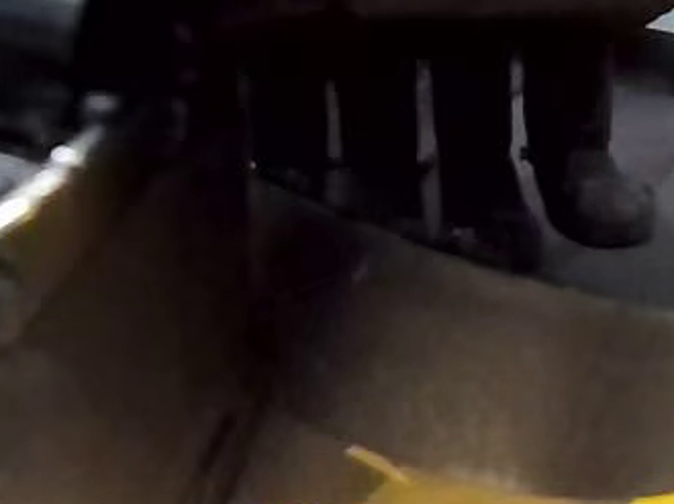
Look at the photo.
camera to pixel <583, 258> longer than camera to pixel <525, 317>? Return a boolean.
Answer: true
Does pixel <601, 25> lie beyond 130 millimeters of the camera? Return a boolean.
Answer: false
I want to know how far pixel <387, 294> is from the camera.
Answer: around 83 millimeters
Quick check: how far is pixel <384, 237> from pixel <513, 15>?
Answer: around 33 millimeters
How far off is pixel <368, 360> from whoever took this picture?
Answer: around 87 millimeters
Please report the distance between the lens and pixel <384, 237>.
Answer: around 83 millimeters
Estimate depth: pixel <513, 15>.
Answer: around 64 millimeters
